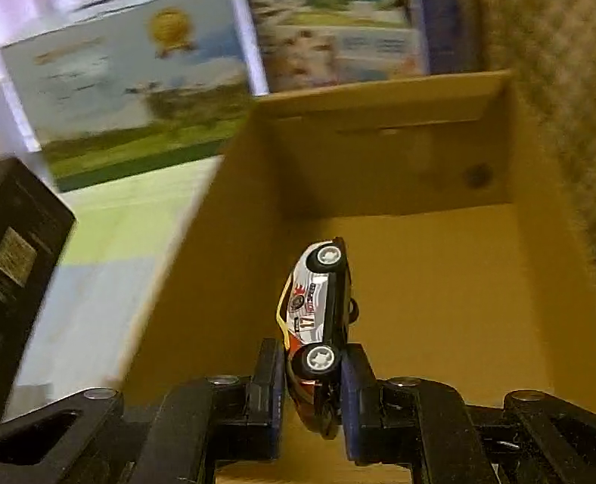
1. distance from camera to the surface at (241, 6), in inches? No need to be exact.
I'd say 24 inches.
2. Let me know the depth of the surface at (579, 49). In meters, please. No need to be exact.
The surface at (579, 49) sits about 0.59 meters away.
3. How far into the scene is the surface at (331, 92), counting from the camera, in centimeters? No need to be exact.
Around 43 centimeters.
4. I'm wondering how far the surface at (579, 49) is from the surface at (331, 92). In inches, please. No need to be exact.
Roughly 14 inches in a straight line.
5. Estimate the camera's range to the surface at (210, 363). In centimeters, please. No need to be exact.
I'd estimate 33 centimeters.
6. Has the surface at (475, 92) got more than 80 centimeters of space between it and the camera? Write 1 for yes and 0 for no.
0
